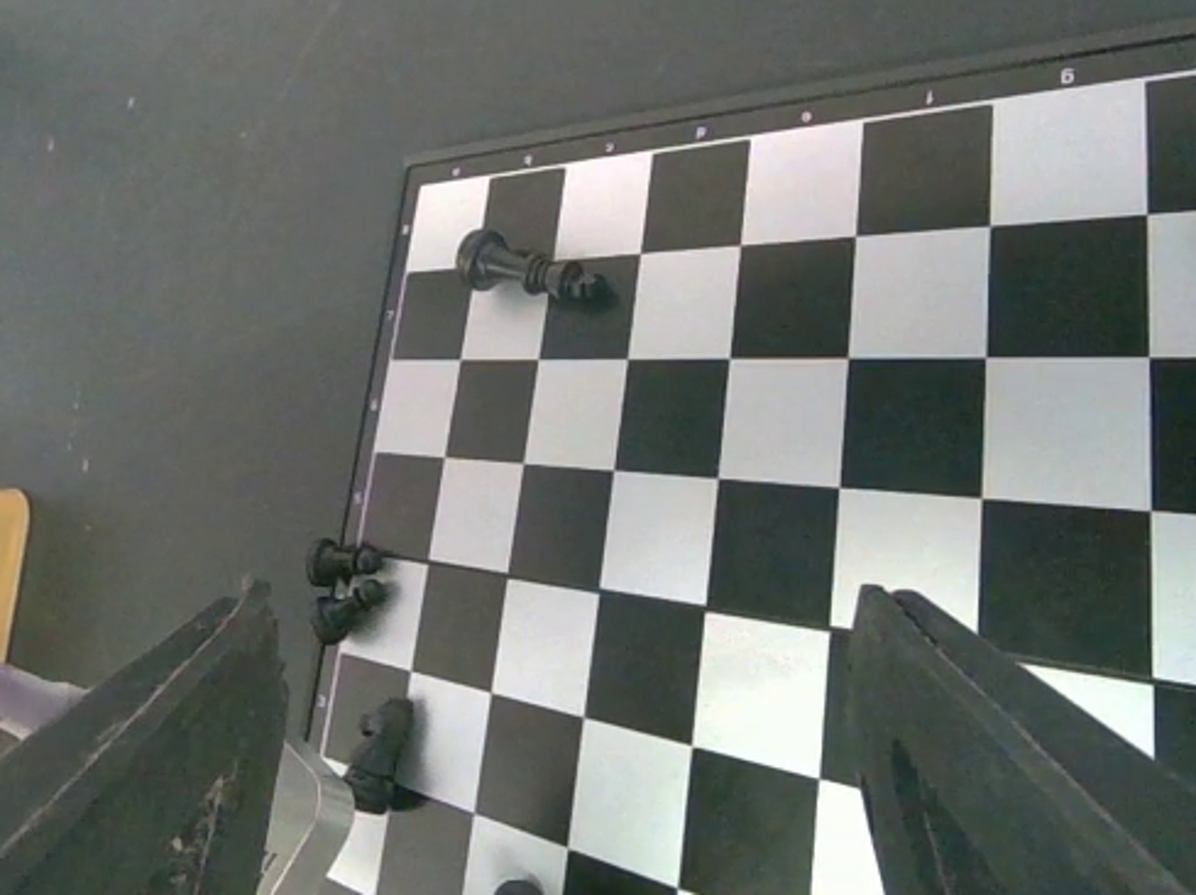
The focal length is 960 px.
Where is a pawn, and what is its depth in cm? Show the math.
Position in the image: (338, 617)
Edges: (314, 625), (385, 597)
Apparent size = √((385 − 314)² + (625 − 597)²) = 76 px
Real size ≈ 2.3 cm
Depth = focal length × real size ÷ apparent size = 960 × 2.3 ÷ 76 = 29.1 cm
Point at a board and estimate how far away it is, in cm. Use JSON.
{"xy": [930, 338], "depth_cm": 22.3}
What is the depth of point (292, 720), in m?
0.329
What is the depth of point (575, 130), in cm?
30.7
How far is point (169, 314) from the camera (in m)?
0.449
